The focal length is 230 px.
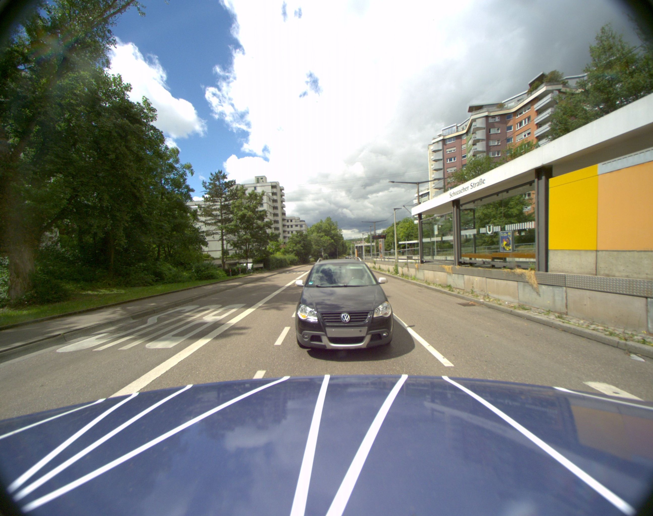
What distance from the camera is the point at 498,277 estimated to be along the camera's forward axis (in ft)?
21.3

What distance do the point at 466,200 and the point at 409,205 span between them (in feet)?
61.4

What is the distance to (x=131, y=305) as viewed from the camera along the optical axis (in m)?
8.48

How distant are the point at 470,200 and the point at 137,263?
21077 millimetres

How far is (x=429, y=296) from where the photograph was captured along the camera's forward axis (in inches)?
348

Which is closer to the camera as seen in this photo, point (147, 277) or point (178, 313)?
point (178, 313)

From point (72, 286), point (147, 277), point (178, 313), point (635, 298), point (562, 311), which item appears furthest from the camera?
point (147, 277)

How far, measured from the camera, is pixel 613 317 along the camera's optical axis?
12.9 ft

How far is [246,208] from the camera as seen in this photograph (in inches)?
978

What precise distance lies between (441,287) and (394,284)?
10.8 feet

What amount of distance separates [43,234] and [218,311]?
8.02 m

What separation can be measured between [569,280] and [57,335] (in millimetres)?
11116

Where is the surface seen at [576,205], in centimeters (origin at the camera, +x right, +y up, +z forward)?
(483, 107, 445)

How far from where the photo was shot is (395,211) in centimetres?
1705

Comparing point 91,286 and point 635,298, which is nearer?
point 635,298

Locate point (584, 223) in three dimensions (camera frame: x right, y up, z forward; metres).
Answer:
(4.87, 0.70, 4.36)

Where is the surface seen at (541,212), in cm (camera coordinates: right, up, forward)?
(489, 110, 524)

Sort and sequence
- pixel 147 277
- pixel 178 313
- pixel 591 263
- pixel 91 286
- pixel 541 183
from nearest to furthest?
pixel 591 263, pixel 541 183, pixel 178 313, pixel 91 286, pixel 147 277

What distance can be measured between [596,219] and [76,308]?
46.6 feet

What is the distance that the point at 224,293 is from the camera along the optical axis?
465 inches

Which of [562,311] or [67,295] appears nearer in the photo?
[562,311]

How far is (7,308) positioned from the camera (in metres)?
7.52

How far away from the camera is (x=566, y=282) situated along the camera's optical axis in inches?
185
